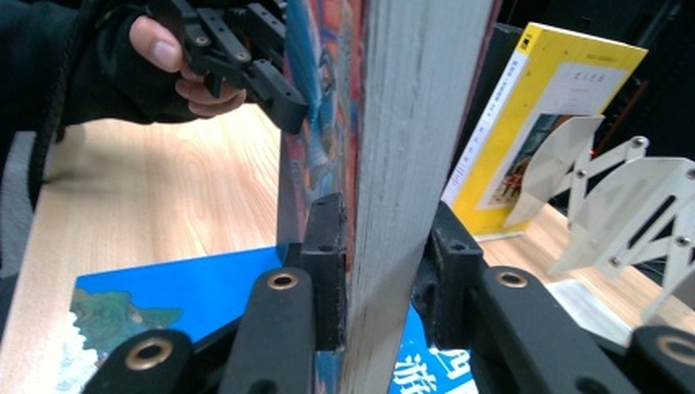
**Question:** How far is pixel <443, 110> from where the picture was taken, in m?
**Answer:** about 0.065 meters

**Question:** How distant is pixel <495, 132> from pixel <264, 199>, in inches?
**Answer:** about 9.3 inches

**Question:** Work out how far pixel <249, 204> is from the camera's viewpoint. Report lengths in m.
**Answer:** about 0.370 meters

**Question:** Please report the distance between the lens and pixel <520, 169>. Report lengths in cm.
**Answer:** about 36.6 centimeters

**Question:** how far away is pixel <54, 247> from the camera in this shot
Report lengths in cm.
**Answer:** about 27.2 centimeters

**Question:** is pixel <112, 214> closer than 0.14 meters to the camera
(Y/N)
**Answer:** N

